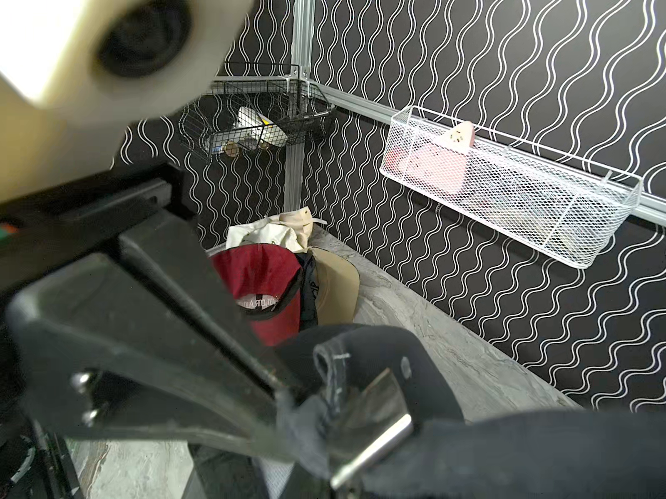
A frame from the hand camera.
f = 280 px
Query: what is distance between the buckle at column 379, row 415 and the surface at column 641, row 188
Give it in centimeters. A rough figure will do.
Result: 58 centimeters
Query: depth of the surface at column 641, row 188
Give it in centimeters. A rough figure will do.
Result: 41 centimeters
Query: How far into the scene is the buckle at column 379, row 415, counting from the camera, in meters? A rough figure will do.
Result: 0.07 meters
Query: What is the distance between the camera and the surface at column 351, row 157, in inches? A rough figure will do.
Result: 32 inches
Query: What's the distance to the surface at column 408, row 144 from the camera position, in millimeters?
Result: 535 millimeters
